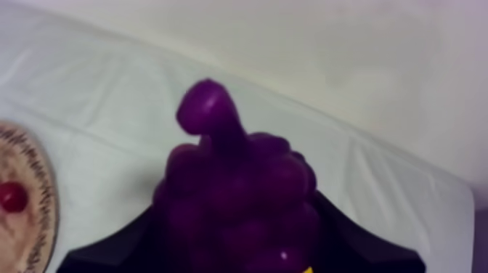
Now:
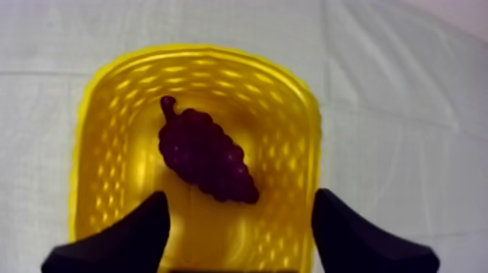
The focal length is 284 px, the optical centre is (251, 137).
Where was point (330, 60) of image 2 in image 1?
[352, 194]
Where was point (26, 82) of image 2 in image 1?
[127, 153]
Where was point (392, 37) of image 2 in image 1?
[399, 178]
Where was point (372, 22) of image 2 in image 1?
[387, 166]
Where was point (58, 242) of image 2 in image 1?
out of view
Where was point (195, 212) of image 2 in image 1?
out of view
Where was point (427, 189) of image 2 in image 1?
out of view
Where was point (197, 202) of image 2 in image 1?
out of view
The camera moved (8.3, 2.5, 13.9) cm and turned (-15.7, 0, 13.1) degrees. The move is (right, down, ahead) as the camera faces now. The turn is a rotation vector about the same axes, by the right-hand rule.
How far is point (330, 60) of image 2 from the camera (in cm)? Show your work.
Same point in image 1: (352, 194)
Lens distortion: too large to triangulate
Depth ≈ 33.9 cm
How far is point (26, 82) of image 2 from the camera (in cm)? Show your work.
Same point in image 1: (127, 153)
Lens distortion: too large to triangulate
Depth ≈ 25.8 cm
